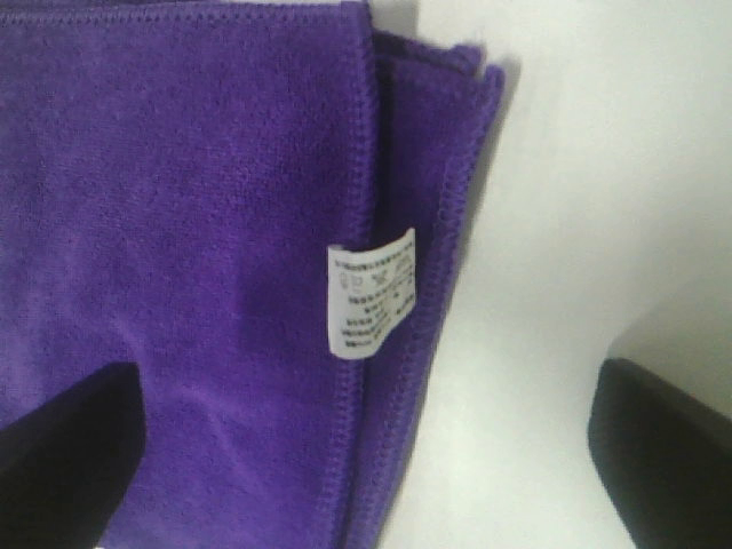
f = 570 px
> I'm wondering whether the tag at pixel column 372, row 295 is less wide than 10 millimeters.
No.
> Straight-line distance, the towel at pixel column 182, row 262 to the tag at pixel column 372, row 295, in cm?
6.4 centimeters.
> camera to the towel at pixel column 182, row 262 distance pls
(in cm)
16.2 centimeters.
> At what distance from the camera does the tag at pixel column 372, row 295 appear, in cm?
12.7 centimeters.
